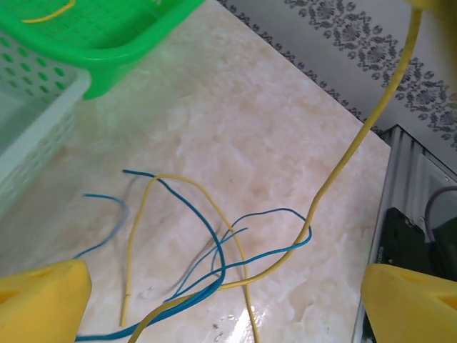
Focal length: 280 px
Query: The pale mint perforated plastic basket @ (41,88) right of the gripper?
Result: Nope
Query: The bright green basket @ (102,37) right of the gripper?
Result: Nope
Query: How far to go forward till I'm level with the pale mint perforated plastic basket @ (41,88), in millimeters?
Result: I'd say 183 millimeters.
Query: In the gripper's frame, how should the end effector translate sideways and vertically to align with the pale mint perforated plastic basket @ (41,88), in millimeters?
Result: You'd move 163 millimeters left and 32 millimeters up.
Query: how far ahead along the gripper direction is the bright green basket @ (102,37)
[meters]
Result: 0.309 meters.
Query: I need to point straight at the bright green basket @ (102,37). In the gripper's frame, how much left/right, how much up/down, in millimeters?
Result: Move 152 millimeters left and 72 millimeters up.
